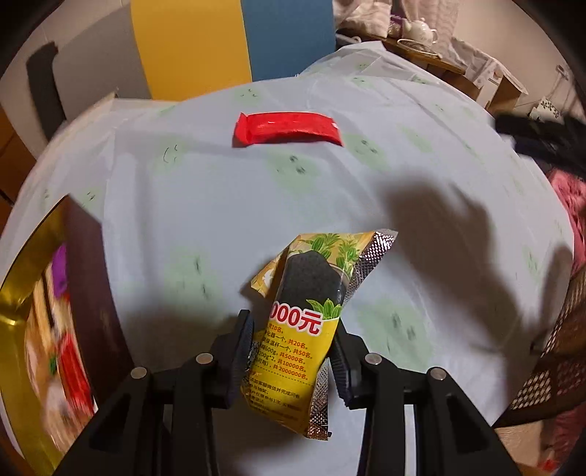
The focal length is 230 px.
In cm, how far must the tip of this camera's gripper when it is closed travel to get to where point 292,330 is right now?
3.3

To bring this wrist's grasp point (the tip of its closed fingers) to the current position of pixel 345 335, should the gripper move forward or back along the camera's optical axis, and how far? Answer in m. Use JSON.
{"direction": "back", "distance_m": 0.032}

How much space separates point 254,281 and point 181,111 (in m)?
0.293

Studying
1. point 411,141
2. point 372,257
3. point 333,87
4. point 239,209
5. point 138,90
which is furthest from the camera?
point 138,90

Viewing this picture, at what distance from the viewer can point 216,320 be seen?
142mm

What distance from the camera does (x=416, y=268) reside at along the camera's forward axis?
0.517ft

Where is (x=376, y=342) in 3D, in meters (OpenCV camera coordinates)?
(0.060, 0.059, 0.135)

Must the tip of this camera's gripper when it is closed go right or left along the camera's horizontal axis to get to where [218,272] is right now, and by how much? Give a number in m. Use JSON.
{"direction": "left", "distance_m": 0.050}

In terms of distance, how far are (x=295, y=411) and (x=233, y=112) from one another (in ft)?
1.026

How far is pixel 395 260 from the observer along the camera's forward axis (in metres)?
0.161

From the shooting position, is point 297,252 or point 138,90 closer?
point 297,252

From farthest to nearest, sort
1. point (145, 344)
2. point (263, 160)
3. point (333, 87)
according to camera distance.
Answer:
point (333, 87) → point (263, 160) → point (145, 344)

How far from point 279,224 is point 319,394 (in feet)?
0.405

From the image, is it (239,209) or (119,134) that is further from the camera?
(119,134)

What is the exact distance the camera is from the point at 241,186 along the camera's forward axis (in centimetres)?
18.9

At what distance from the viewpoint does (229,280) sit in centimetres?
15.3

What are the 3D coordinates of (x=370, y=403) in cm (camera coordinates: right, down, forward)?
(3.0, 5.3, 6.5)

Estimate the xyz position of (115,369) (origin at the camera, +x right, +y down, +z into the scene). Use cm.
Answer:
(-12.8, 8.5, 11.4)

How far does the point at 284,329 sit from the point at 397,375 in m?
0.053

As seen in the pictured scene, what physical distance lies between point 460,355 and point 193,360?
0.186m

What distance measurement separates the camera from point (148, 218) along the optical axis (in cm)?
17.7

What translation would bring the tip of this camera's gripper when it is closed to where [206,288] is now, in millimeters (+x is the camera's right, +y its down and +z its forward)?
(-57, -11, 20)

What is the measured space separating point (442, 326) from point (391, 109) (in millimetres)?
310

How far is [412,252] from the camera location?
0.164 m

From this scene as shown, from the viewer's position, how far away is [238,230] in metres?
0.170

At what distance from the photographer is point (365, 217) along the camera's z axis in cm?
17.7

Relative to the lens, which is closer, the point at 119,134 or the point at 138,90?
the point at 119,134
